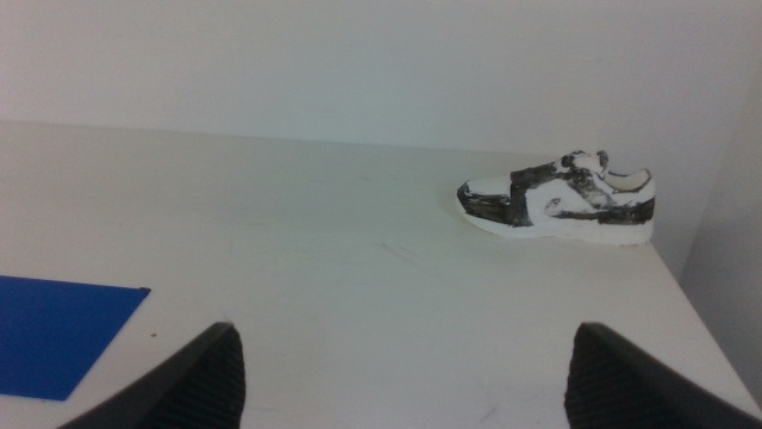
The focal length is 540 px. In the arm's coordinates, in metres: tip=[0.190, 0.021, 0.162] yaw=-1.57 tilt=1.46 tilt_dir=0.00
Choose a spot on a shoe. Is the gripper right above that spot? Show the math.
Shoe: pixel (557, 198)
Spot straight below the gripper: below the image
Offset right in the image ≈ 0.144 m
Offset up in the image ≈ 0.320 m
Image right, in the arm's axes = (cos(yaw), sin(yaw)) = (cos(-1.57), sin(-1.57)) = (0.001, -1.000)
Image up, in the arm's axes = (-sin(yaw), cos(yaw)) = (1.000, 0.001)
Move = offset right × image right + offset up × image up = 0.144 × (0.001, -1.000) + 0.320 × (1.000, 0.001) = (0.320, -0.144) m
Target = tip + move = (0.190, 0.021) + (0.320, -0.144) = (0.510, -0.123) m
Length of the move = √(0.320² + (-0.144)²) = 0.351 m
Lined up (within 0.02 m)? 0.351 ≥ 0.02, so no
